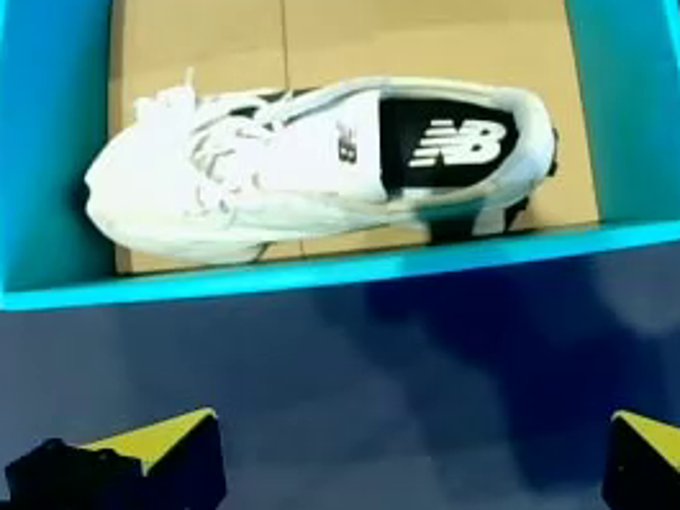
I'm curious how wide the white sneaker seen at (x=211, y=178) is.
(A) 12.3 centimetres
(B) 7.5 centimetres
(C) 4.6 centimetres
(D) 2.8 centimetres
(B) 7.5 centimetres
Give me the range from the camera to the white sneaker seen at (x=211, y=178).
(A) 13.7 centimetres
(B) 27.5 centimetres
(B) 27.5 centimetres
